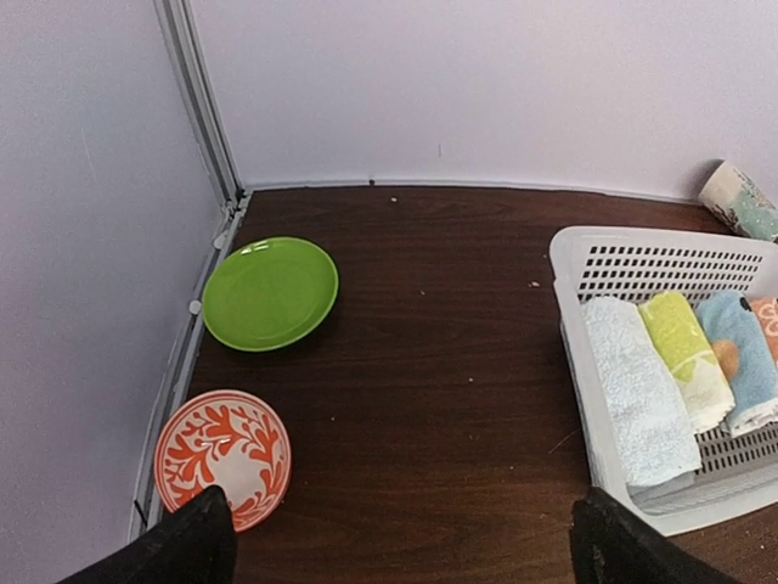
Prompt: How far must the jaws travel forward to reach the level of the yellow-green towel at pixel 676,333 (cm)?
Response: 22.4 centimetres

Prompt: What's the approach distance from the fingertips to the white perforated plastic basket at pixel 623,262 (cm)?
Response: 28.3 centimetres

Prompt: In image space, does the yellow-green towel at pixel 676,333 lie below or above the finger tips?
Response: above

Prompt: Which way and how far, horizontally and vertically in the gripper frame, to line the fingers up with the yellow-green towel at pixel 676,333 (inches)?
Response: right by 10.2 inches / down by 2.9 inches

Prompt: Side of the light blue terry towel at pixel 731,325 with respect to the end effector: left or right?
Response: right

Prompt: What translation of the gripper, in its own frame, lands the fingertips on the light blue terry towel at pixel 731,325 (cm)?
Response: right by 32.3 centimetres / down by 6.0 centimetres / forward by 21.5 centimetres

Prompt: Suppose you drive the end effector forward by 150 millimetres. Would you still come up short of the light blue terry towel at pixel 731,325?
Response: yes

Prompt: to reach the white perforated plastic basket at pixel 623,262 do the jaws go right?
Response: yes

